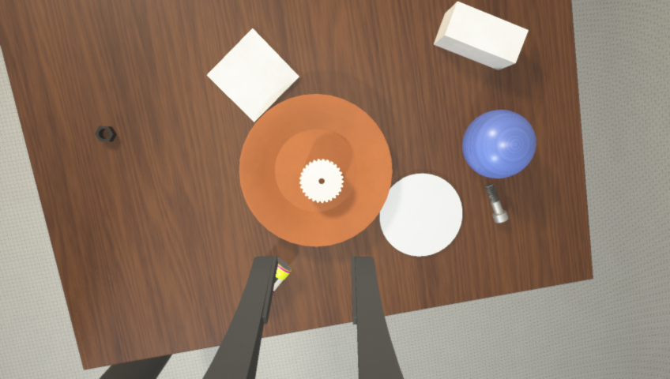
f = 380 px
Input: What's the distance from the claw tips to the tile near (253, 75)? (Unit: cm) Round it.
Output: 31 cm.
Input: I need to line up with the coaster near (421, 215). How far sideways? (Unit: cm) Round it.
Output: 10 cm right.
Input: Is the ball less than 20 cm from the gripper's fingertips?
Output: No.
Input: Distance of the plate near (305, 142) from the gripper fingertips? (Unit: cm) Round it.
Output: 29 cm.
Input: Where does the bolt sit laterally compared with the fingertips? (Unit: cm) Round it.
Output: 19 cm right.
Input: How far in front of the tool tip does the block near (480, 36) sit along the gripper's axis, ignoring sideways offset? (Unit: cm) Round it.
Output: 30 cm.
